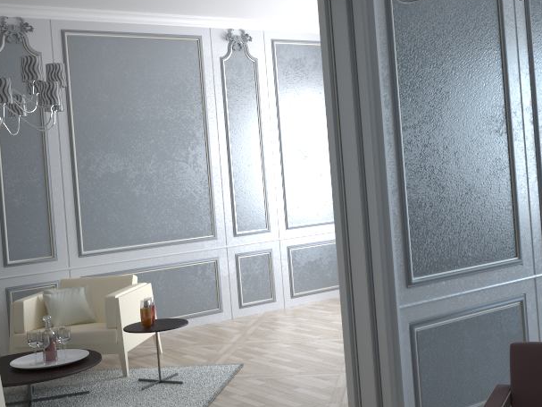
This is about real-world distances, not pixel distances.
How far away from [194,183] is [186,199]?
16cm

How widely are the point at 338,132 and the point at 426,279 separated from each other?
784 millimetres

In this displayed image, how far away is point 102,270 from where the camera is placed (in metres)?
6.61

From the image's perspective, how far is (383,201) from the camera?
351cm

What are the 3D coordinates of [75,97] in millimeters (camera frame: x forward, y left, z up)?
(6491, 1588, 866)

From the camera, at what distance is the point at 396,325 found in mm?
3526

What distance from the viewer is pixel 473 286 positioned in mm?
3816

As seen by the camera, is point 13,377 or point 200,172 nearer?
point 13,377

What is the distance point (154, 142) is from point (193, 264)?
1125 millimetres

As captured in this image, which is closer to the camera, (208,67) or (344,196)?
(344,196)

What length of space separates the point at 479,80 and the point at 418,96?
44 cm

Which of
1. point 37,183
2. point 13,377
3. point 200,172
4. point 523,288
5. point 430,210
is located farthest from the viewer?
point 200,172

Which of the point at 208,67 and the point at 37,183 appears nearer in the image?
the point at 37,183

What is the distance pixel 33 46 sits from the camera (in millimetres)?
6301

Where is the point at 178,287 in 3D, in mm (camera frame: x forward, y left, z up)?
(6998, 808, -731)

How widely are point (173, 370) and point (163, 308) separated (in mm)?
1489

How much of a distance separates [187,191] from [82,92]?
1.25 metres

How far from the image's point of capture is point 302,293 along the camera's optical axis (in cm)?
774

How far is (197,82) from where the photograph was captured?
713 cm

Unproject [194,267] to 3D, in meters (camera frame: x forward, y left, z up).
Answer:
(7.09, 0.68, -0.57)

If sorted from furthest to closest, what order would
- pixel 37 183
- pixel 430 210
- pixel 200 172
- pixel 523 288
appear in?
1. pixel 200 172
2. pixel 37 183
3. pixel 523 288
4. pixel 430 210

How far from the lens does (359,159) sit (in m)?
3.54

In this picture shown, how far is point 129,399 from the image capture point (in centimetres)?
485
